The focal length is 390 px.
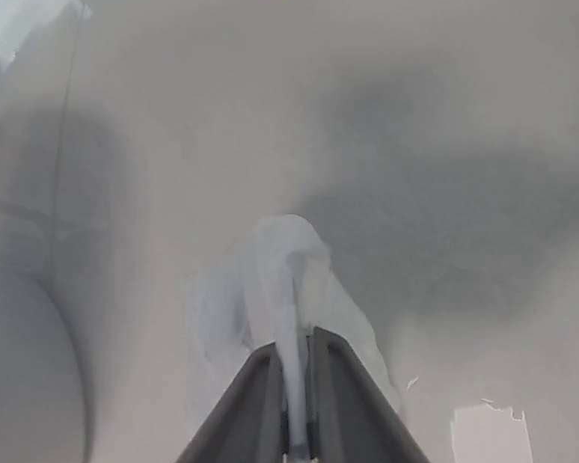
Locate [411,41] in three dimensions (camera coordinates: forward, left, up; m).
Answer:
(0.176, -0.063, 0.095)

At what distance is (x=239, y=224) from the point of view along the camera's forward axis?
20.2 centimetres

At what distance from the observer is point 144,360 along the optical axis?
0.707 feet

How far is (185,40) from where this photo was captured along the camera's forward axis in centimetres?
24.4

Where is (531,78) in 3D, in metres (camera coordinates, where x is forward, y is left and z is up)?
(0.150, -0.112, 0.066)

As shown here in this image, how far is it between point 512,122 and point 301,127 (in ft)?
0.338

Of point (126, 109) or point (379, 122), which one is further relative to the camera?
point (126, 109)

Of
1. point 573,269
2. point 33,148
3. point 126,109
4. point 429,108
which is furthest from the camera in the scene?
point 33,148

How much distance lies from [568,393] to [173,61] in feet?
0.943

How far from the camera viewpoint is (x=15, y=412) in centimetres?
18.2

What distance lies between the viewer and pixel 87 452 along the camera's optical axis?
0.225 meters

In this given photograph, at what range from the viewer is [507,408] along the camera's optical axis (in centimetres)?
14.0

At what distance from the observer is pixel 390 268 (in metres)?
0.167

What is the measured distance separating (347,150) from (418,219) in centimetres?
4.8

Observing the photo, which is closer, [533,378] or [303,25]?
[533,378]

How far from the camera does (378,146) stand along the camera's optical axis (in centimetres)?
17.7

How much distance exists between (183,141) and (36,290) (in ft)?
0.511

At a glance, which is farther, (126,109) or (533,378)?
(126,109)

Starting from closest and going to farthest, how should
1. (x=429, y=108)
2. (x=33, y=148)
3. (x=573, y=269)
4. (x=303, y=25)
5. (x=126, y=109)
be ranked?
1. (x=573, y=269)
2. (x=429, y=108)
3. (x=303, y=25)
4. (x=126, y=109)
5. (x=33, y=148)

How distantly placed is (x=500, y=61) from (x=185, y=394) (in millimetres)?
231

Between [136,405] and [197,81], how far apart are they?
19.9cm

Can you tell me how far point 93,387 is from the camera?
0.755 feet

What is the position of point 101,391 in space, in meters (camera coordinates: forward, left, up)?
(0.227, 0.116, -0.103)
